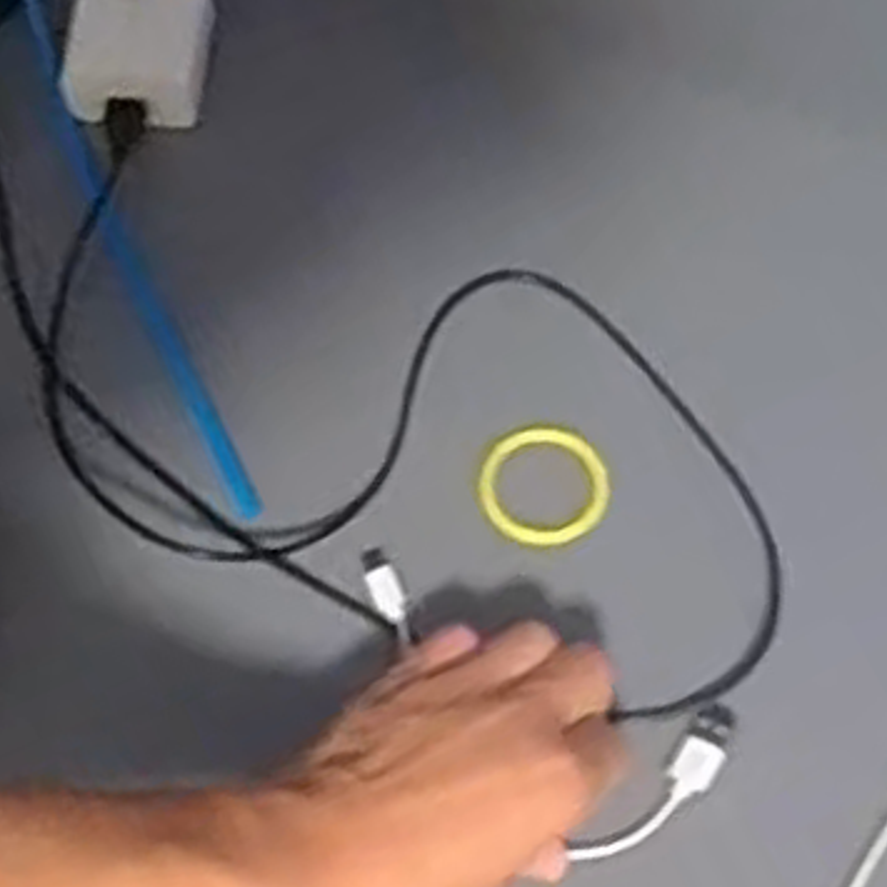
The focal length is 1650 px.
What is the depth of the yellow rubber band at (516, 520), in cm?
56.4
